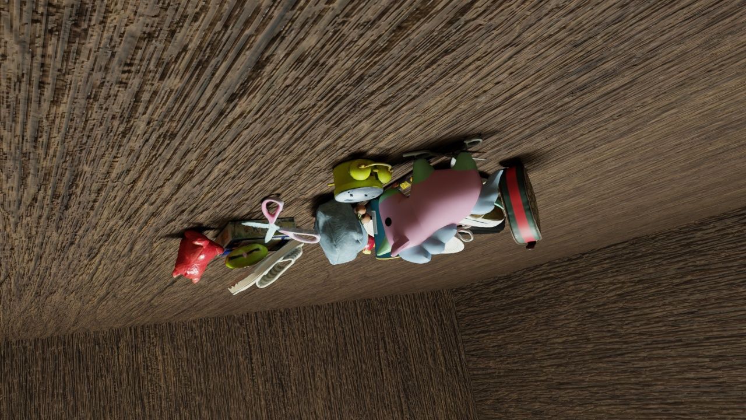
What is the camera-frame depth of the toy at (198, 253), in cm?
110.1
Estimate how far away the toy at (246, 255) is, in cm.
114.1
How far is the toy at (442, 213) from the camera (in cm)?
88.9
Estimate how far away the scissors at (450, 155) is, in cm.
91.0
